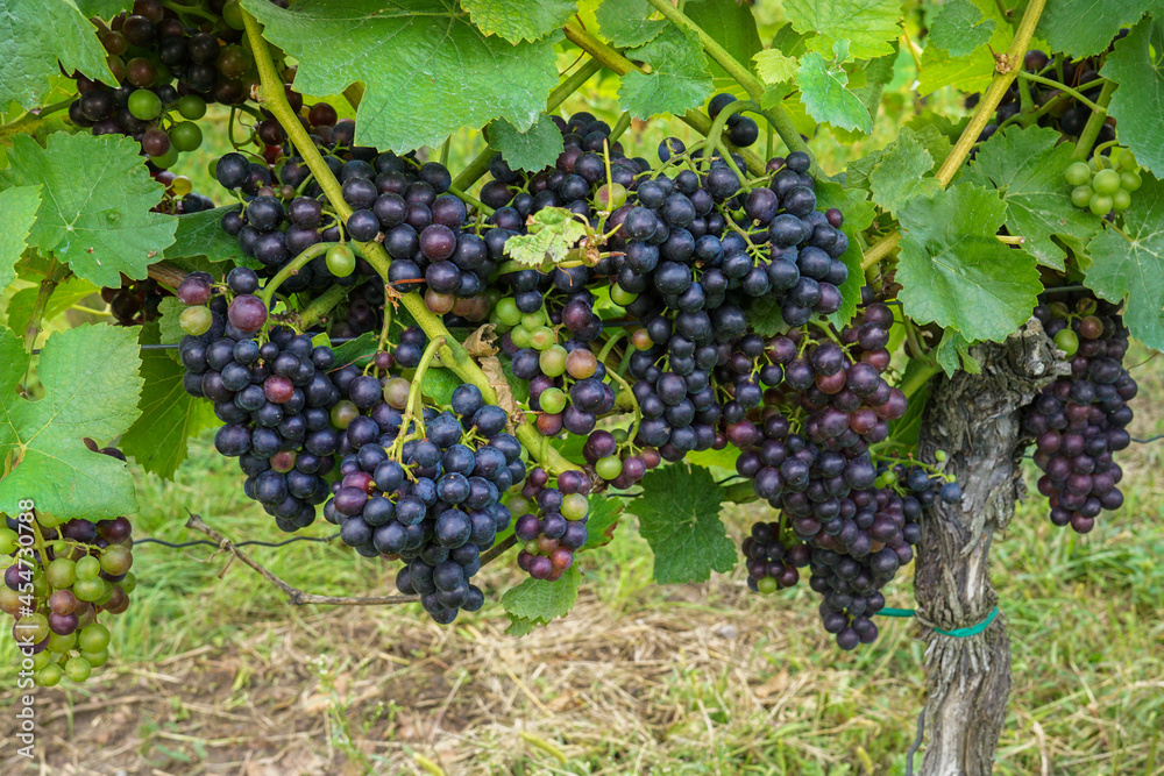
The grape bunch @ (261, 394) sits 0.590 m from the camera.
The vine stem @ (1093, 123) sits 0.722 m from the camera.
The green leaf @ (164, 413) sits 0.752 m from the camera.
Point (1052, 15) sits 0.686 m from the camera.
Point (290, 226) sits 0.622 m from the camera.
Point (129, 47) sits 0.649 m from the camera.
